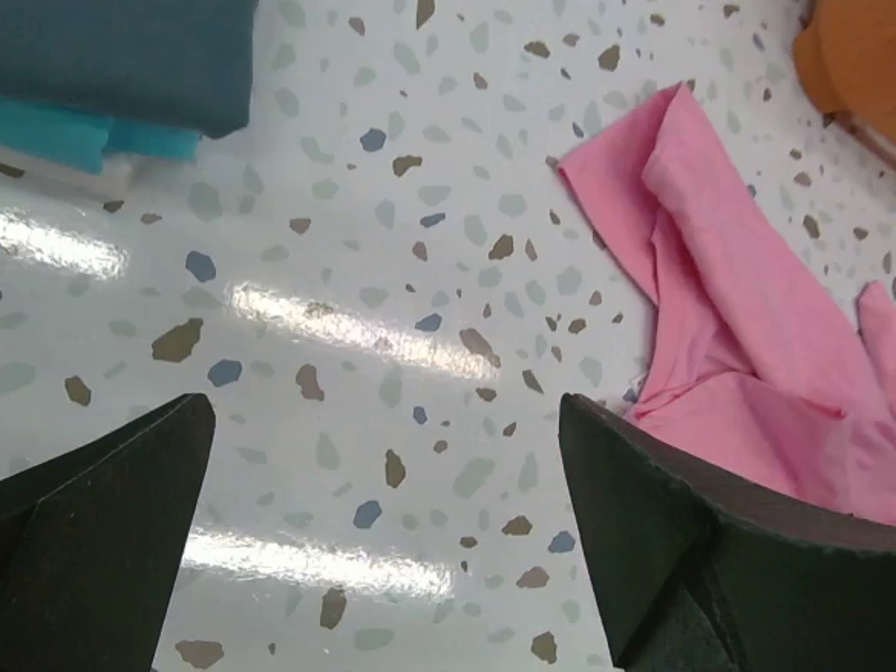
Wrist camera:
In the gripper's forward direction, the gap from the tips to the pinched pink cloth @ <765, 384> measures 148 mm.
In this image, the pinched pink cloth @ <765, 384> sits on the gripper's right.
